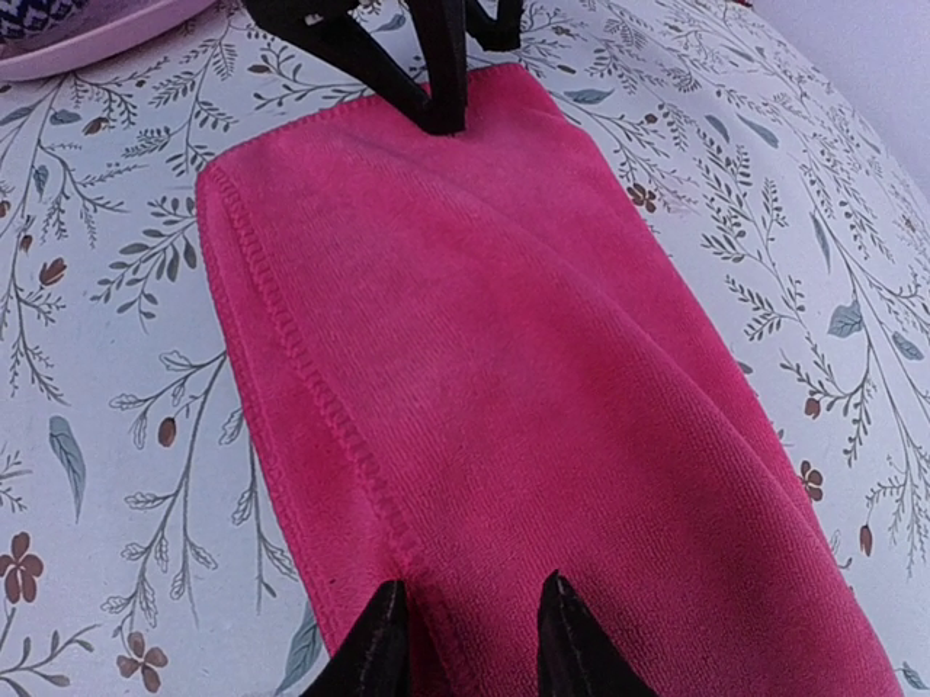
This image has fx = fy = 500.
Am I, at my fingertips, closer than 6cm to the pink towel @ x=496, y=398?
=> Yes.
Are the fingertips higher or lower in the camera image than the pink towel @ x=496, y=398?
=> Lower.
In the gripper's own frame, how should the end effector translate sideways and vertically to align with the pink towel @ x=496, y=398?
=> Right by 0.6cm, up by 2.2cm.
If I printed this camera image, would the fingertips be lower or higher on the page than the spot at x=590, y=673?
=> Higher.
